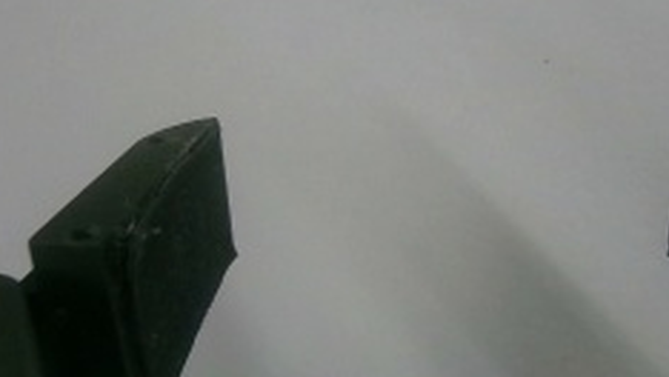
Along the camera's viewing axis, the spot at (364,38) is 18.1 cm out.
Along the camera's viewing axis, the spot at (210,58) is 19.1 cm out.
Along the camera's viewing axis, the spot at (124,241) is 7.2 cm out.
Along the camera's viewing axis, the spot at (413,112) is 16.6 cm out.
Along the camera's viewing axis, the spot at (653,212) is 13.9 cm out.
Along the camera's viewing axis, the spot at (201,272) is 9.5 cm out.
